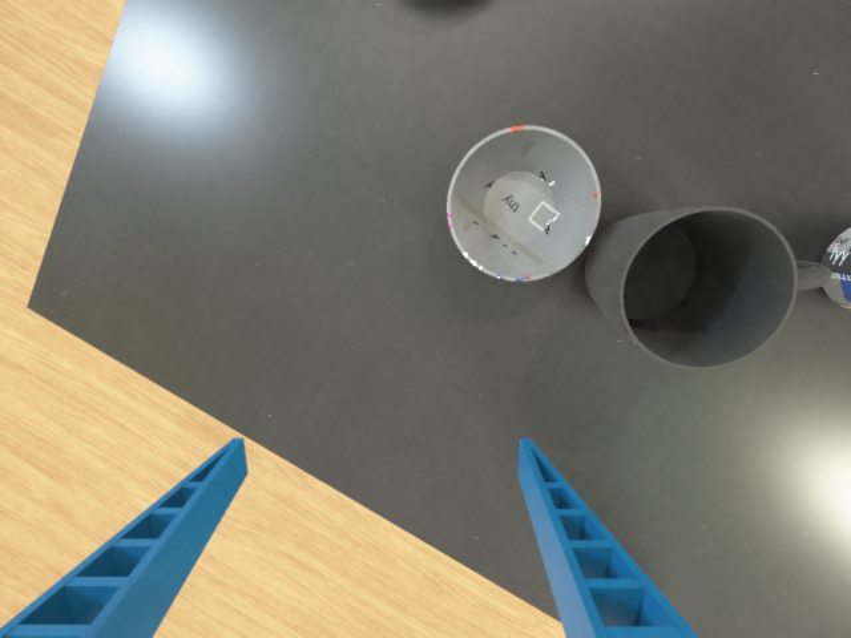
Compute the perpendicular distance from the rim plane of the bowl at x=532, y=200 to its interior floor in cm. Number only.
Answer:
2.7
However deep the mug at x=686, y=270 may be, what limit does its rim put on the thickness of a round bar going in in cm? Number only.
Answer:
7.0
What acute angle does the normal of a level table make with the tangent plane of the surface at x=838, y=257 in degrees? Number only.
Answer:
0
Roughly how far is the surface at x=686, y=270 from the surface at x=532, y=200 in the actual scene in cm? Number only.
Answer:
10.6
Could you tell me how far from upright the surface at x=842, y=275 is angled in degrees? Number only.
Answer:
0
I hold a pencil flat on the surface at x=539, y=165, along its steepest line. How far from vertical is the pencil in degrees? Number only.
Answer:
42
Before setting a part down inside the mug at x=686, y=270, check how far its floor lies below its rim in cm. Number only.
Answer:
8.7
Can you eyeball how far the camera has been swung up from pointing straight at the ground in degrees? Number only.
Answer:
15
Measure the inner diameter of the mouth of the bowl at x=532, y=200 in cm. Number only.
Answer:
8.1
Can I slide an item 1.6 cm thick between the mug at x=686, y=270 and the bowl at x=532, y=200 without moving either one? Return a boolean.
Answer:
false
